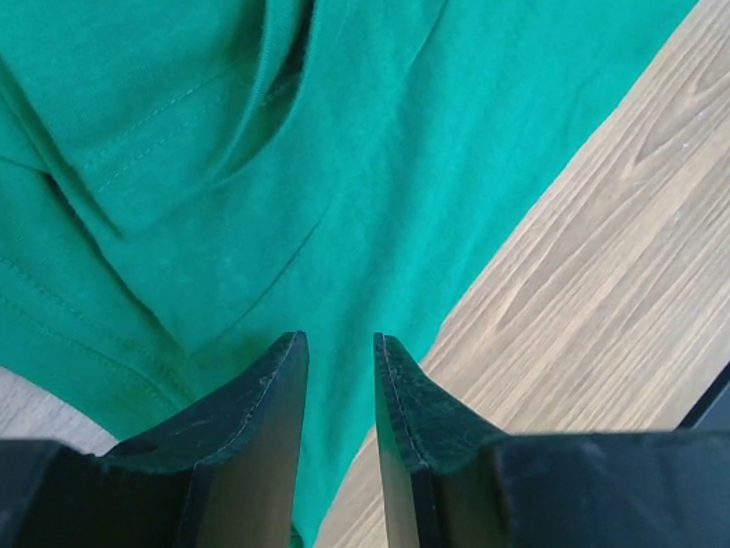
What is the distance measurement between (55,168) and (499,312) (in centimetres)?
17.1

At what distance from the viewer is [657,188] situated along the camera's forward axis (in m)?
0.256

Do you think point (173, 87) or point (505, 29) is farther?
point (505, 29)

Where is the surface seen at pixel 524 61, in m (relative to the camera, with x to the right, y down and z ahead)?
(0.054, -0.072, 0.185)

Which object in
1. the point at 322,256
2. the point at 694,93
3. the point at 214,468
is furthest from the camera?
the point at 694,93

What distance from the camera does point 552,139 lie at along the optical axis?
20.8 centimetres

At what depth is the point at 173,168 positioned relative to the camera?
134mm

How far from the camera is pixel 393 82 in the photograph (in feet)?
0.523

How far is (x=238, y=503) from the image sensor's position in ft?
0.229

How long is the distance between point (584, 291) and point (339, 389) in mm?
135

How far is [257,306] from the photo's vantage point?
0.157 meters

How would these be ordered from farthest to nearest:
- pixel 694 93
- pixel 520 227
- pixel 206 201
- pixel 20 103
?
pixel 694 93 → pixel 520 227 → pixel 206 201 → pixel 20 103

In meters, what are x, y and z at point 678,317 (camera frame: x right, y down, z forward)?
(0.173, 0.024, 0.298)

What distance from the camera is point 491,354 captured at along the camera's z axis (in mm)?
234

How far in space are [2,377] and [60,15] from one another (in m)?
0.094

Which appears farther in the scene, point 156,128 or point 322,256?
point 322,256

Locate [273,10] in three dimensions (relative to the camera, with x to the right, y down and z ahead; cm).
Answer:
(-2.2, -6.4, 13.1)

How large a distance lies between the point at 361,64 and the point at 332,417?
11.2 cm

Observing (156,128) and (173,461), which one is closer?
(173,461)

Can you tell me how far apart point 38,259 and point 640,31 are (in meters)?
0.225

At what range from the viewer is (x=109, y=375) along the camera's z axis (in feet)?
0.500

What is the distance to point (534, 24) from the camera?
0.182 m

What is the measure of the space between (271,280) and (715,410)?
1.108 ft
